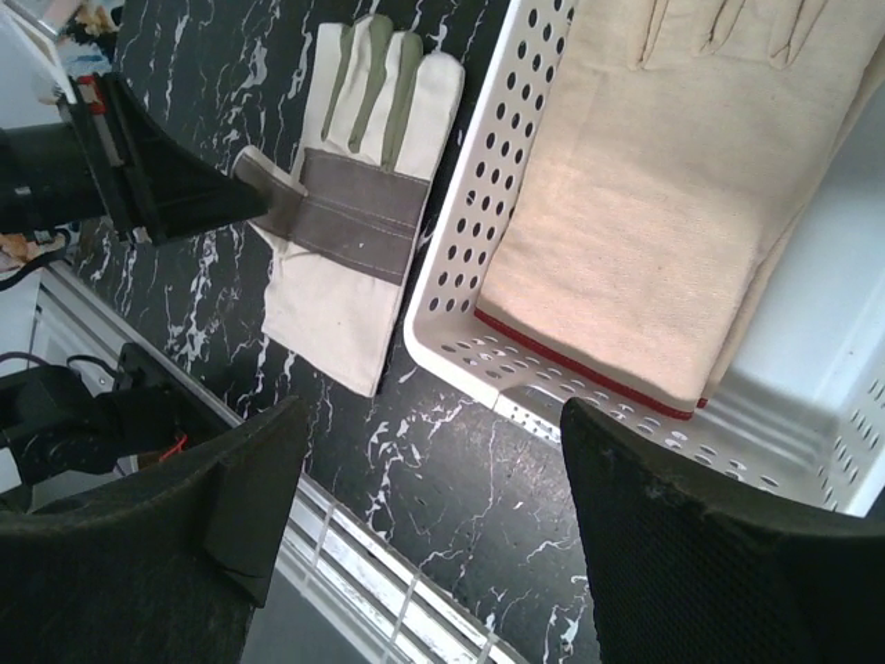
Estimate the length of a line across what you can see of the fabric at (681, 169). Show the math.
Real span ≈ 13.3 cm
Edges: (546, 111), (795, 218)
Span in pixels = √((795 − 546)² + (218 − 111)²) = 271 px
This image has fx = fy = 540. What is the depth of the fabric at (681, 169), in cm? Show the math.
Distance = focal length × real span / span in pixels = 540 × 13.3 / 271 = 26.5 cm
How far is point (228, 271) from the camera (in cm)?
49.2
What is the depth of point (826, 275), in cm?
25.5
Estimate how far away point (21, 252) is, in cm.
65.3
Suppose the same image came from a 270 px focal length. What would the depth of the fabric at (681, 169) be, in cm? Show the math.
Distance = focal length × real span / span in pixels = 270 × 13.3 / 271 = 13.3 cm
